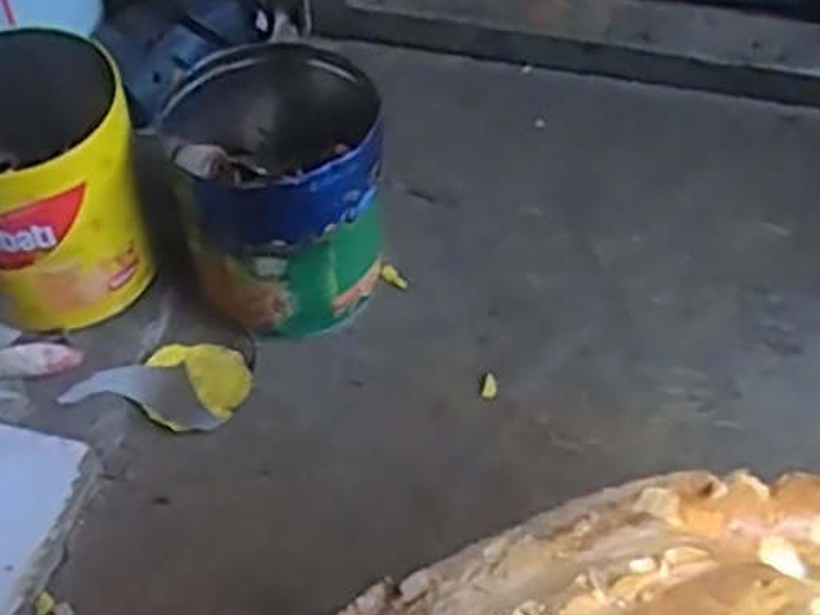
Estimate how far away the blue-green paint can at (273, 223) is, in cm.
74.6
